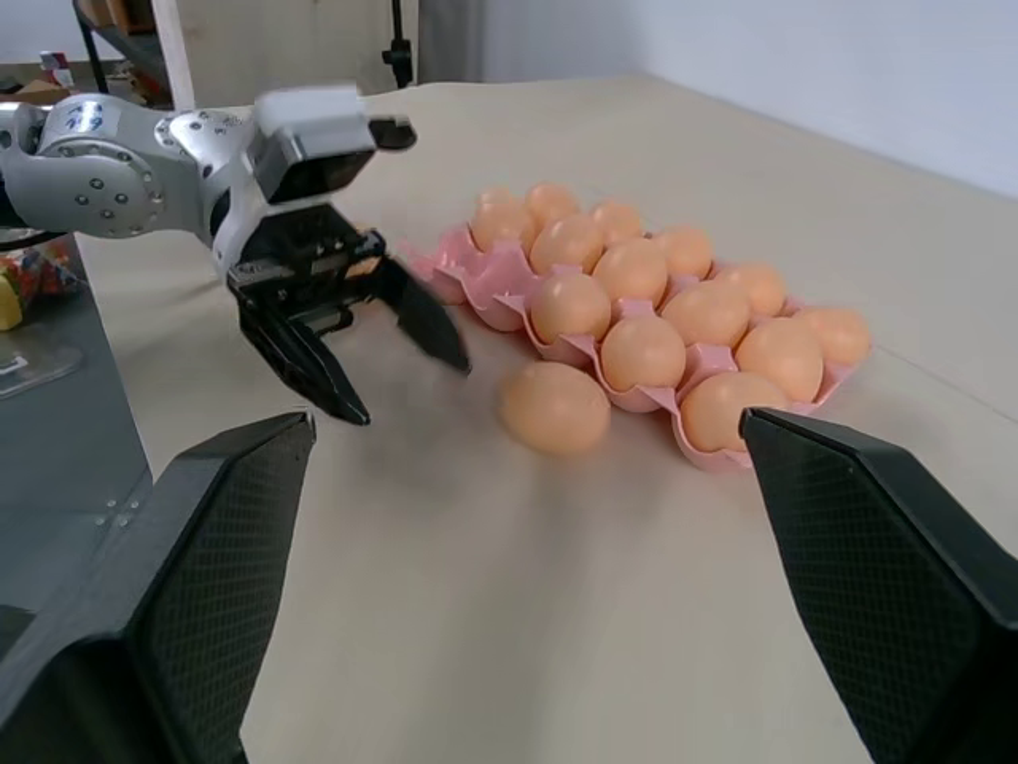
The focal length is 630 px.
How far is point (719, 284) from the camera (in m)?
0.326
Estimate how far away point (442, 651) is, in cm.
21.2
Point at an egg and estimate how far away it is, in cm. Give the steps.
Position in the image: (552, 406)
Endpoints: (501, 402), (609, 415)
Size in pixels = sqrt((609 - 501)^2 + (415 - 402)^2) = 109 px
Real size: about 5.2 cm
Distance from the camera = focal length * real size / size in pixels = 630 * 5.2 / 109 = 30.1 cm
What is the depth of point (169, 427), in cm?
28.3
